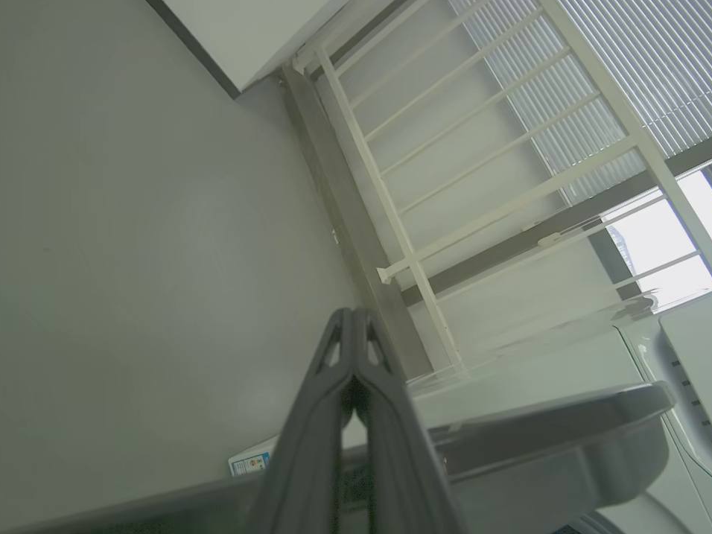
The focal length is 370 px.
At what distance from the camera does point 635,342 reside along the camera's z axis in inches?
14.37

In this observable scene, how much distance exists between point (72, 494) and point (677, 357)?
756mm

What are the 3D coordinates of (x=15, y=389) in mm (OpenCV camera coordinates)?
(-463, 167, 477)

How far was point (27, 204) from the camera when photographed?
55.9 cm

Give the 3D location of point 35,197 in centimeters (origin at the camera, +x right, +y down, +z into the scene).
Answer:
(-52.3, -11.3, 57.1)

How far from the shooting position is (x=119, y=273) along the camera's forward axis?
0.658 metres

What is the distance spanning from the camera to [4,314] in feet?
1.612

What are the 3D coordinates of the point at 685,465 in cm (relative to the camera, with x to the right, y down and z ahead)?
(31.9, 19.3, 34.3)

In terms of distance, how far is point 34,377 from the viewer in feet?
1.641

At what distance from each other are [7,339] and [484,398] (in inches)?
25.00

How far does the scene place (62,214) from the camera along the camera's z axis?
1.979 feet

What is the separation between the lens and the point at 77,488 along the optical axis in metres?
0.500

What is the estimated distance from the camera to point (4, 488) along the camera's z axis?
1.416 feet

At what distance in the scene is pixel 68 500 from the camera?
485mm

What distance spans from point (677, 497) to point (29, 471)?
75.1cm
